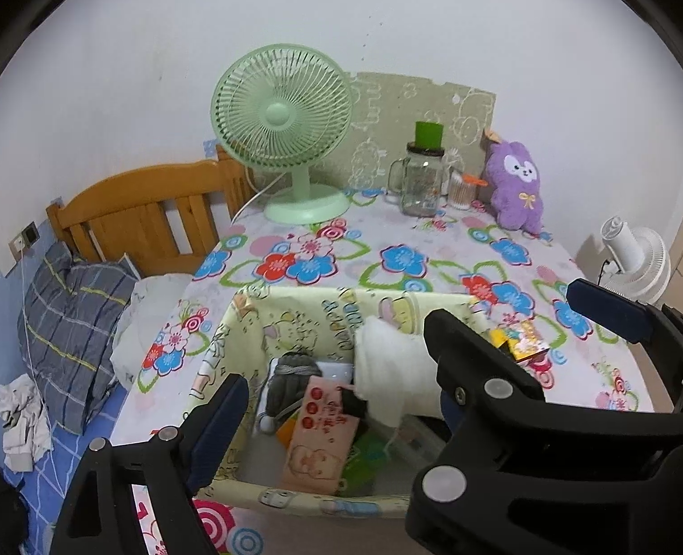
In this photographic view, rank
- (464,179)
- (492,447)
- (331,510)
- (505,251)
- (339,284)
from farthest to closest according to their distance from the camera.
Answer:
(464,179), (505,251), (339,284), (331,510), (492,447)

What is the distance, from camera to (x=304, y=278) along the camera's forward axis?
38.1 cm

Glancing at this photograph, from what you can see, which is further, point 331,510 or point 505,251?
point 505,251

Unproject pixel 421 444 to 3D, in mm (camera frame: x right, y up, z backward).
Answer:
(56, -115, -161)

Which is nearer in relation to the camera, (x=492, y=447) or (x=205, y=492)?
(x=492, y=447)

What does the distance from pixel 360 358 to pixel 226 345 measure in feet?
0.31

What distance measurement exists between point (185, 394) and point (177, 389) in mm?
14

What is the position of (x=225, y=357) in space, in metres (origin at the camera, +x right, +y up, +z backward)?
(-0.082, -0.055, -0.176)

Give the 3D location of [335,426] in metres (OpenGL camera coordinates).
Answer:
(-0.004, -0.099, -0.164)

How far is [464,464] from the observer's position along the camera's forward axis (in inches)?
1.57

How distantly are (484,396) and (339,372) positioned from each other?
209mm

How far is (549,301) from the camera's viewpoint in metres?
0.34

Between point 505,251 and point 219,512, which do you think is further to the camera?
point 505,251

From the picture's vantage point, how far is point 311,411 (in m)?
0.17

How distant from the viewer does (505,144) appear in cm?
50.3

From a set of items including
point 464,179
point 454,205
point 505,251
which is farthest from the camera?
point 454,205

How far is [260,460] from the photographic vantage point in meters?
0.18

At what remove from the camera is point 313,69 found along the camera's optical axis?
30.6cm

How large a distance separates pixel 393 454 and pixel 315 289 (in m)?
0.14

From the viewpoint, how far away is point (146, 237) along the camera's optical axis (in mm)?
706

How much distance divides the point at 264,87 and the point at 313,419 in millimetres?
402

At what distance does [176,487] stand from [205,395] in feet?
0.37

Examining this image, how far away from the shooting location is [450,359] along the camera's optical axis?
0.242ft
